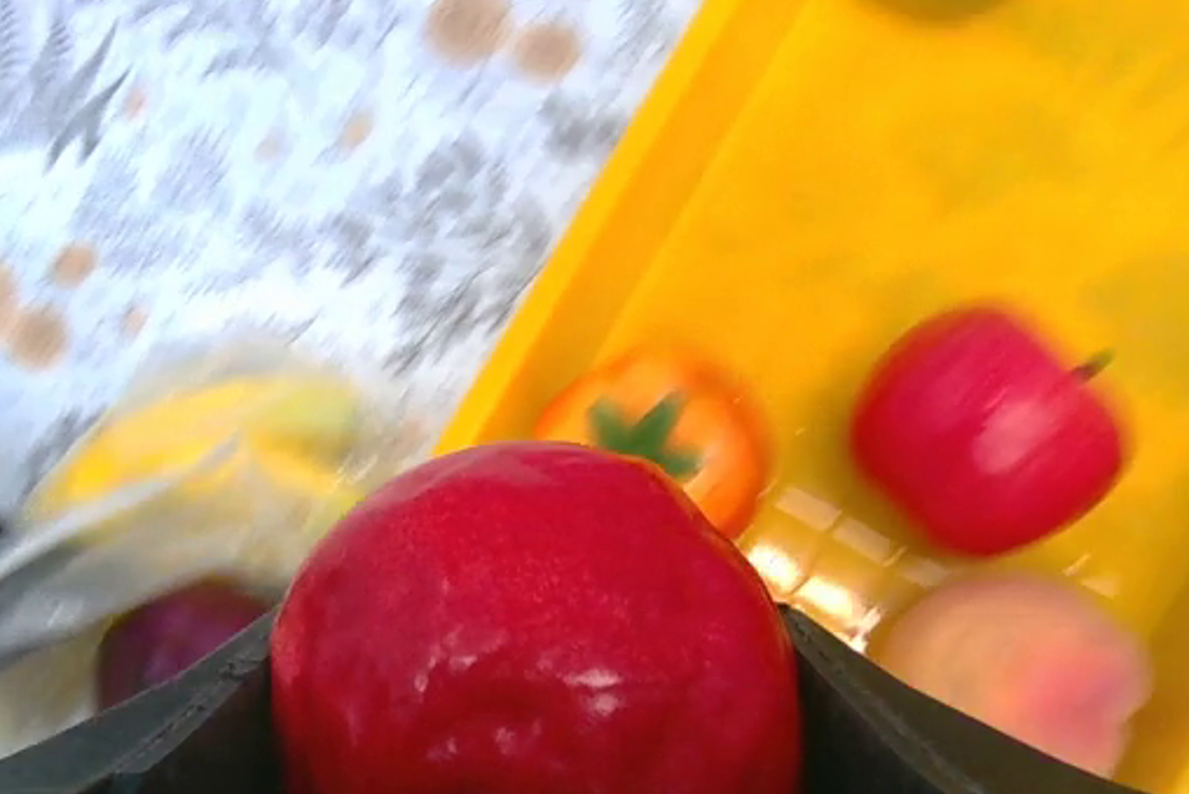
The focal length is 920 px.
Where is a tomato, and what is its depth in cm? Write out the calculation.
Pixel: (663, 408)
Endpoints: (582, 380), (766, 473)
Size in the image = √((766 − 582)² + (473 − 380)²) = 206 px
Physical size ≈ 6.5 cm
Depth = focal length × physical size / size in the image = 920 × 6.5 / 206 = 29.0 cm
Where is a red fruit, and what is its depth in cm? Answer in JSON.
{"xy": [539, 713], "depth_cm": 9.7}
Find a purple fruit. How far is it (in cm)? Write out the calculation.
Pixel: (181, 628)
Endpoints: (97, 672), (249, 595)
Size in the image = √((249 − 97)² + (672 − 595)²) = 170 px
Physical size ≈ 6.6 cm
Depth = focal length × physical size / size in the image = 920 × 6.6 / 170 = 35.7 cm
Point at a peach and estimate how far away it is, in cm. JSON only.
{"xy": [1023, 652], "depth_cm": 24.6}
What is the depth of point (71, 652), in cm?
33.9
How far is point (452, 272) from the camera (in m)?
0.381
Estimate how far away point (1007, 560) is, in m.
0.318
